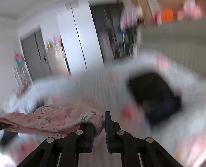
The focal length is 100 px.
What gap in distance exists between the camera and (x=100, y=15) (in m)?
1.73

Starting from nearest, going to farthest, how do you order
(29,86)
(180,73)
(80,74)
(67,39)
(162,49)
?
1. (180,73)
2. (162,49)
3. (80,74)
4. (67,39)
5. (29,86)

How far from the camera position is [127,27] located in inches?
73.45

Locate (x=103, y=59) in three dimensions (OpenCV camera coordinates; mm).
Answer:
(26, -542, 2102)

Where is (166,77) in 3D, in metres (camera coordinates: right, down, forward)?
(0.450, -0.052, 0.564)

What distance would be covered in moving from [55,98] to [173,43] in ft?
4.07

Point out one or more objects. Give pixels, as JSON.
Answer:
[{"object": "pink garment", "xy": [50, 119]}]

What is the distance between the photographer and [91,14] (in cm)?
166.2

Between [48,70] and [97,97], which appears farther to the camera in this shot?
[48,70]

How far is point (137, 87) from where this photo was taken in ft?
1.70

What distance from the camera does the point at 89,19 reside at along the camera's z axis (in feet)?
5.61

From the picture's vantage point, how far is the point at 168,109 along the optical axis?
0.35m

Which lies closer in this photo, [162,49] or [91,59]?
[162,49]

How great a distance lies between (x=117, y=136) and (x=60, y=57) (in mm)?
2303

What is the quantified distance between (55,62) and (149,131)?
2321 millimetres

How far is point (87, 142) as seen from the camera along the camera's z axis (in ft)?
0.21

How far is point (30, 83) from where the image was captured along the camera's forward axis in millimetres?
2424

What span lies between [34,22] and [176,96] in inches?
133.86
